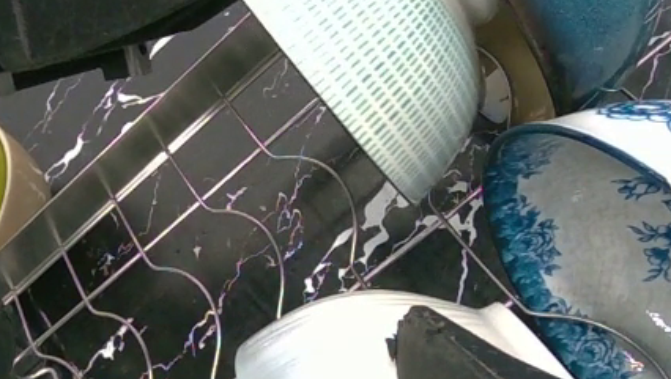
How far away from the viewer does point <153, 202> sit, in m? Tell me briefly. Point <153, 202> sits 0.385 m from the camera.
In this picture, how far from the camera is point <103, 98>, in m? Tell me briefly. Relative to the camera, point <103, 98> sits at a depth of 0.437 m.
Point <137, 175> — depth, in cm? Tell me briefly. In camera coordinates, point <137, 175> has a depth of 38.9 cm.
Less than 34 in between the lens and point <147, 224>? yes
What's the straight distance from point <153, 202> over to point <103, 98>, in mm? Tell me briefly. In the real scene, point <153, 202> and point <103, 98> are separated by 97 mm, point to point.
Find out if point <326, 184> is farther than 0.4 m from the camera no
